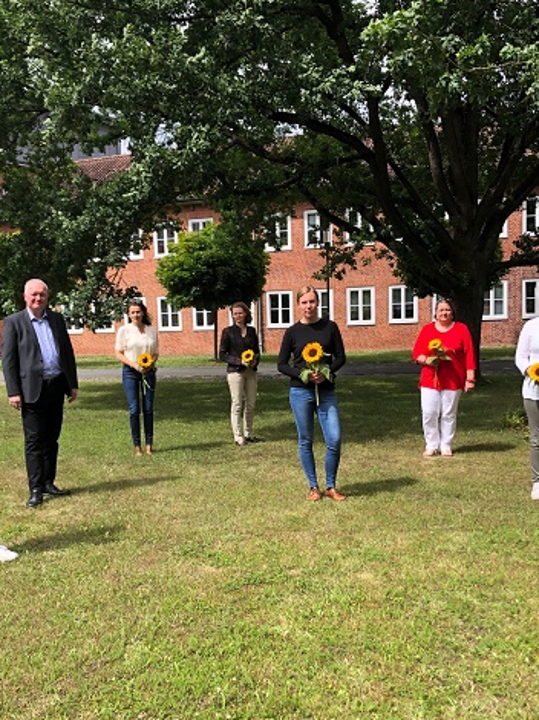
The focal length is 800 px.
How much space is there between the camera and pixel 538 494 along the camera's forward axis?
7.97m

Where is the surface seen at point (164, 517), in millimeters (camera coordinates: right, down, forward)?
(-1002, 1499, 7545)

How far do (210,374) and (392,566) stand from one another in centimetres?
2384

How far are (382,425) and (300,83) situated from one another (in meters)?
5.78

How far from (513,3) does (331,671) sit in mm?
13951

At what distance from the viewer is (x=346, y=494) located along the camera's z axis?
841 cm

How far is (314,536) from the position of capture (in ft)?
21.9

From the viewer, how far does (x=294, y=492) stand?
8.49 meters

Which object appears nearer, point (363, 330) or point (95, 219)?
point (95, 219)

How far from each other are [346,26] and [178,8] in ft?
12.8

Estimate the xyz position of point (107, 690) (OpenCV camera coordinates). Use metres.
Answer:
(-0.83, 1.69, 3.96)

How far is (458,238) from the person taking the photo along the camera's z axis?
18871 mm

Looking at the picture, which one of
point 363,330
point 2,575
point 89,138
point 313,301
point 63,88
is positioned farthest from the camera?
point 363,330

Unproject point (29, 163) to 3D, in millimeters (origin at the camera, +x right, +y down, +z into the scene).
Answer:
(-5890, -4808, 19959)

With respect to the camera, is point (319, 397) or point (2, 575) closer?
point (2, 575)

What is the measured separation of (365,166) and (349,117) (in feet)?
15.5

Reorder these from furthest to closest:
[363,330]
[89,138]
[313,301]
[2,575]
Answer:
[363,330] > [89,138] > [313,301] > [2,575]

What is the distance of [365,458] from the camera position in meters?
10.7

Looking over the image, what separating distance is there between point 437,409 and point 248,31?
22.3ft

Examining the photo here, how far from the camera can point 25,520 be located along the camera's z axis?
301 inches

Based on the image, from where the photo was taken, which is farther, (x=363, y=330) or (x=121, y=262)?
(x=363, y=330)

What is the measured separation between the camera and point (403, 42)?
1145 centimetres

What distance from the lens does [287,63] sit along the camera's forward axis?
518 inches
